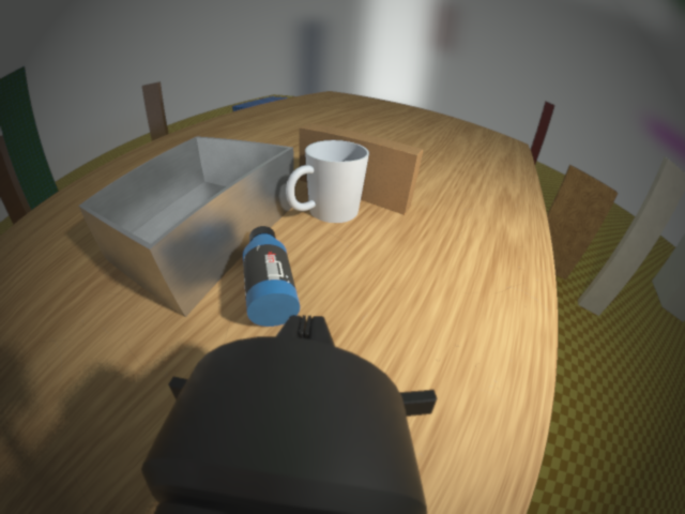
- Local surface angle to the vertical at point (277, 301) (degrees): 0
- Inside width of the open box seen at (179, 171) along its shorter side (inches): 7.2
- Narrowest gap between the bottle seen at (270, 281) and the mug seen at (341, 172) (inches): 1.9
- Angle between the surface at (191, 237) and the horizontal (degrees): 90
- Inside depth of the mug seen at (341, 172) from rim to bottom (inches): 3.4
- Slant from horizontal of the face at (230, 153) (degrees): 90
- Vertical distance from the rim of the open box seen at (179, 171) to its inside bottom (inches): 3.3
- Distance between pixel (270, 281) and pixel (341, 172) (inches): 6.3
